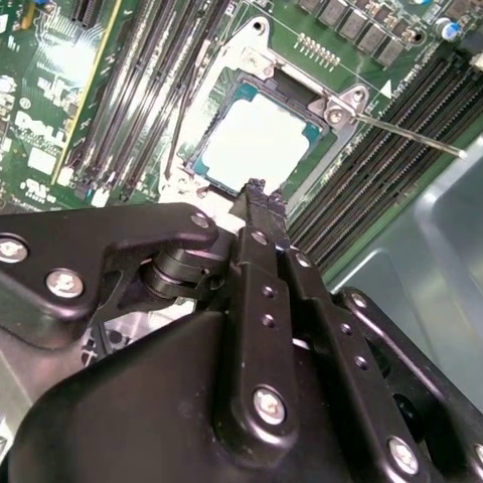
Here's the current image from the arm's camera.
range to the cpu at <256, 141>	19.5 cm
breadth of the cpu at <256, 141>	4.4 cm
